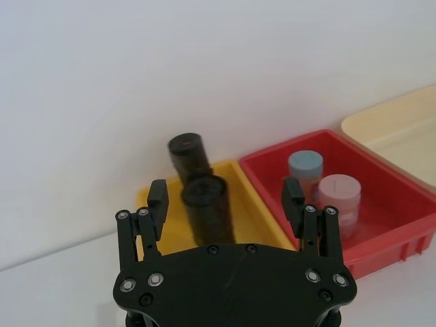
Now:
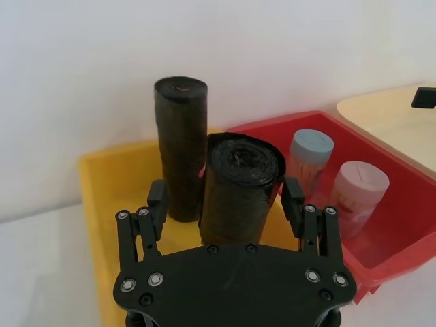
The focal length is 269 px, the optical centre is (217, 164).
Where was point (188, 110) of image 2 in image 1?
[188, 158]
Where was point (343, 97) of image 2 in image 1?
[352, 111]
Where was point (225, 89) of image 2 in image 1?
[230, 130]
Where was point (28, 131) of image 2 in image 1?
[105, 181]
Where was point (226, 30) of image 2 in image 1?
[220, 91]
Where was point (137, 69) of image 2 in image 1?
[162, 132]
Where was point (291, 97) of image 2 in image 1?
[295, 123]
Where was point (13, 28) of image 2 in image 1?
[89, 128]
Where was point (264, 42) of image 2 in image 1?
[255, 90]
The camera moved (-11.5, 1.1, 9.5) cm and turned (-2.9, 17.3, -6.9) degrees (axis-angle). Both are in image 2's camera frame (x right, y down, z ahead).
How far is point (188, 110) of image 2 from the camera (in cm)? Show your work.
In image 1: (188, 158)
Lens distortion: small
With the camera's turn undone = (188, 158) rotated by (2.9, -17.3, 6.9) degrees = (102, 134)
Shift in x = 102 - 188 = -86 px
Pixels from centre = 102 - 217 = -115 px
Depth = (focal length * move right - pixels from centre * move ahead) / shift = (269 * (-11.5) - (-115) * 9.5) / (-86) = (-3093.5 - (-1092.5)) / (-86) = -2001 / (-86) = 23.3 cm
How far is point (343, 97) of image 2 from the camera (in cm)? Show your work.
In image 1: (352, 111)
Lens distortion: small
With the camera's turn undone = (352, 111) rotated by (2.9, -17.3, 6.9) degrees = (268, 113)
Shift in x = 268 - 343 = -75 px
Pixels from centre = 268 - 217 = 51 px
Depth = (focal length * move right - pixels from centre * move ahead) / shift = (269 * (-11.5) - 51 * 9.5) / (-75) = (-3093.5 - 484.5) / (-75) = -3578 / (-75) = 47.7 cm
